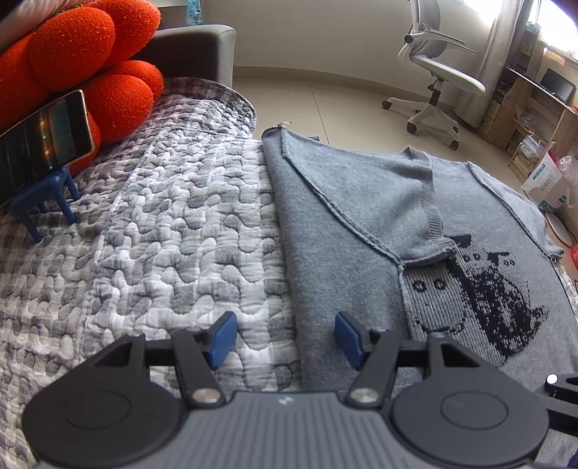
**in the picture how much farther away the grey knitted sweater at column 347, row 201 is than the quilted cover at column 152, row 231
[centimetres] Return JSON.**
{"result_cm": 3.4}

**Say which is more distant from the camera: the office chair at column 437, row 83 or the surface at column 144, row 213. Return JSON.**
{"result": "office chair at column 437, row 83"}

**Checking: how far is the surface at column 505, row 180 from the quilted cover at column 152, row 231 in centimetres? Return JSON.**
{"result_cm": 191.0}

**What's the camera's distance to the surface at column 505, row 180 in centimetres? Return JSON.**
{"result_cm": 125.9}

